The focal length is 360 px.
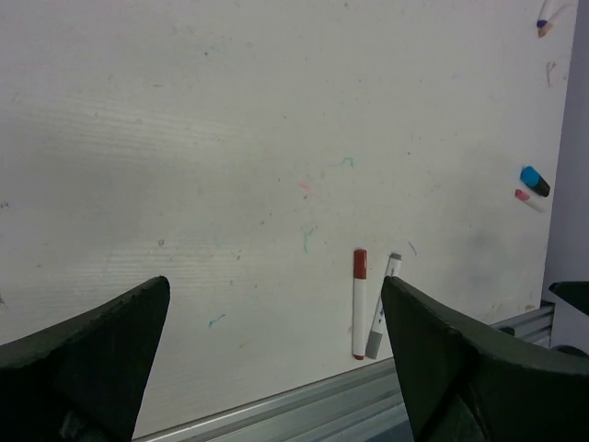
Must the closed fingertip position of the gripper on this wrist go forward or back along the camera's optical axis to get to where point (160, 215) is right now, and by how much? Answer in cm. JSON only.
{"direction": "forward", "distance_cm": 11.0}

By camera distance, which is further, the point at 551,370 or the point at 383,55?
the point at 383,55

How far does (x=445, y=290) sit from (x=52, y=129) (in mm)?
475

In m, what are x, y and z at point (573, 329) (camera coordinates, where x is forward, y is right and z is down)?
(0.719, 0.555, 0.213)

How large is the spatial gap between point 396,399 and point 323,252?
0.777 ft

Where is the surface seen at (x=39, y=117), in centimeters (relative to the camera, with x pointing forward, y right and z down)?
(21.0, -15.4, -6.3)

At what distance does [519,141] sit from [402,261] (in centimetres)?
33.6

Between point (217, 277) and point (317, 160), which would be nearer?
point (217, 277)

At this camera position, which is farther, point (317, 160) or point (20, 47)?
point (317, 160)

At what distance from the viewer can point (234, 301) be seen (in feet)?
0.988

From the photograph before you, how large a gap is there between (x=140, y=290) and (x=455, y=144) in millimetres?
455

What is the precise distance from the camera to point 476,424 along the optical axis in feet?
0.246

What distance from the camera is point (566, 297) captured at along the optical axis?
1.324 ft

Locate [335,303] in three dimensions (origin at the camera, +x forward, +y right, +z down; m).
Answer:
(0.372, 0.037, 0.082)

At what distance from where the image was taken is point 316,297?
0.355 m

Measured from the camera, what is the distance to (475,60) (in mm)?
481

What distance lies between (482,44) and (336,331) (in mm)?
432

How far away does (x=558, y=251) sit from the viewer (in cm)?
73.1

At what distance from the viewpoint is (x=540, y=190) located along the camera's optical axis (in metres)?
0.629

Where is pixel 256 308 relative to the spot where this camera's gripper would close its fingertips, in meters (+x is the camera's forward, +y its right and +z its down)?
(0.166, -0.030, 0.049)

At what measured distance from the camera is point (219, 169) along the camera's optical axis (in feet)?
0.921

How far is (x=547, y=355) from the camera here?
72mm

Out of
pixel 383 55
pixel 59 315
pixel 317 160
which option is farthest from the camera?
pixel 383 55

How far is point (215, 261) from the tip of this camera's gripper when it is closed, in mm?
151

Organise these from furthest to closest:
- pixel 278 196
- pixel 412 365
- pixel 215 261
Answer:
pixel 278 196
pixel 215 261
pixel 412 365

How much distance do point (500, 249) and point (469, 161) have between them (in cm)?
17.7

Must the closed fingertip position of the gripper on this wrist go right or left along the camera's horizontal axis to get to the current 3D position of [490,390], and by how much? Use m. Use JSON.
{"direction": "right", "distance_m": 0.046}
